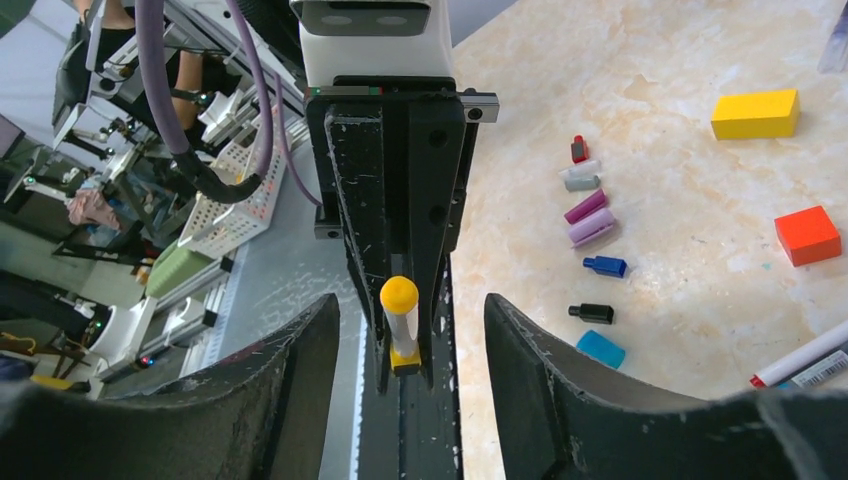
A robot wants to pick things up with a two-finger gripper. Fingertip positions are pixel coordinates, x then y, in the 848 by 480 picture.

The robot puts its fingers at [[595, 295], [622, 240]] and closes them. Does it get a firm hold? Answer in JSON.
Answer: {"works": true}

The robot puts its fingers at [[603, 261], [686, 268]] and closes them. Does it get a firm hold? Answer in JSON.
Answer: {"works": false, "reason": "finger_hits_object"}

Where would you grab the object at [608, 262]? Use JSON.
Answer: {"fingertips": [[599, 286], [611, 249]]}

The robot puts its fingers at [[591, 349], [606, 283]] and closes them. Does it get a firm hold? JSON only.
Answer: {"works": false, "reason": "blocked"}

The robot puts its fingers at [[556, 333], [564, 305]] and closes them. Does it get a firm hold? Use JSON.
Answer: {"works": false, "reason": "slips"}

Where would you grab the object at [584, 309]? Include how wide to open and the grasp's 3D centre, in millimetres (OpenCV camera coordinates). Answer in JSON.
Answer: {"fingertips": [[557, 313], [629, 318]], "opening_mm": 60, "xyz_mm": [136, 60, 352]}

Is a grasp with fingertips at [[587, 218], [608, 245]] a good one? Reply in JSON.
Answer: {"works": true}

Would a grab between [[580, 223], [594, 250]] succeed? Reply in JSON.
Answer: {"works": true}

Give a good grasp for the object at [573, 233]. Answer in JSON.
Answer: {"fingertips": [[580, 210], [609, 258]]}

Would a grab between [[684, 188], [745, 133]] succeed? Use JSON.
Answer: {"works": false, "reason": "finger_hits_object"}

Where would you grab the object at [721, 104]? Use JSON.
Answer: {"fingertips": [[695, 131], [830, 109]]}

